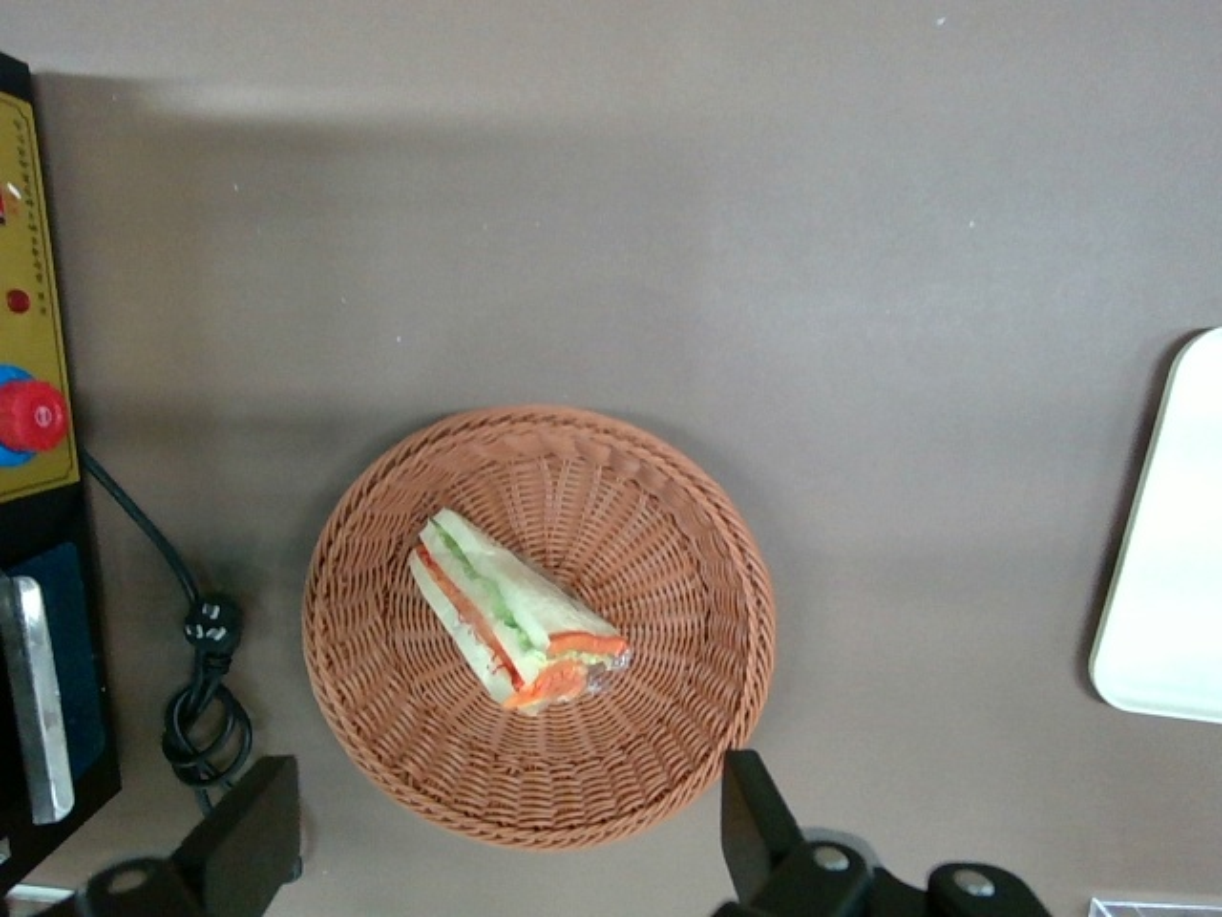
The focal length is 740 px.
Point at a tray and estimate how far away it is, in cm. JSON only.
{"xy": [1167, 575], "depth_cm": 49.7}
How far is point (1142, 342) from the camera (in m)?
0.48
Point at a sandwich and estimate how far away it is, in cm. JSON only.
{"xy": [518, 616], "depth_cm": 43.0}
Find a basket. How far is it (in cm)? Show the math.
Location: (573, 765)
Endpoints: (302, 628), (774, 628)
Size in the image = 774 - 302 = 472 px
Real size ≈ 29.2 cm
Depth = focal length × real size / size in the image = 740 × 29.2 / 472 = 45.8 cm
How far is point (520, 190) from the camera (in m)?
0.47
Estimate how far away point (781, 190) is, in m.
0.47
